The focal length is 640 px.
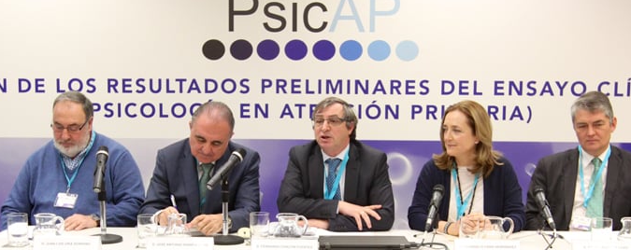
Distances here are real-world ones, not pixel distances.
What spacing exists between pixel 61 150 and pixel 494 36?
2.77 metres

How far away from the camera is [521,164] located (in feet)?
14.1

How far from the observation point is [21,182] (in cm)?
347

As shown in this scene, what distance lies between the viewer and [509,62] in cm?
421

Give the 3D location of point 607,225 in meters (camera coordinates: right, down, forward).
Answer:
(1.24, 0.43, 2.70)

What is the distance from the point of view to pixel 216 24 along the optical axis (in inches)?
166

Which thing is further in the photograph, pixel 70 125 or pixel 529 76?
pixel 529 76

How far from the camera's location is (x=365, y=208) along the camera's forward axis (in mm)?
3205

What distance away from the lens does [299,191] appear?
3.41m

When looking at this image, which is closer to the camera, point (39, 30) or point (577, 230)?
point (577, 230)

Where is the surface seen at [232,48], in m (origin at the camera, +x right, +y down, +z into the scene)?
(-0.55, -0.51, 4.24)

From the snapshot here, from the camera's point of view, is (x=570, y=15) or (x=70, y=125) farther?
(x=570, y=15)

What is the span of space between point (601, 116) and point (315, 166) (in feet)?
4.97

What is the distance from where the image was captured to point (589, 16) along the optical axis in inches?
165

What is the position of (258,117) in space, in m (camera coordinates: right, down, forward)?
(-0.38, -0.05, 4.29)

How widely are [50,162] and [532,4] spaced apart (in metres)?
3.13

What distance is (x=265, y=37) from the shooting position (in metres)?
4.23

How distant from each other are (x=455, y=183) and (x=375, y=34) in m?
1.32

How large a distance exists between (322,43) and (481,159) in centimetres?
147

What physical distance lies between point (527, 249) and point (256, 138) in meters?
2.12

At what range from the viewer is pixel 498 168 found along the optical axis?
327cm
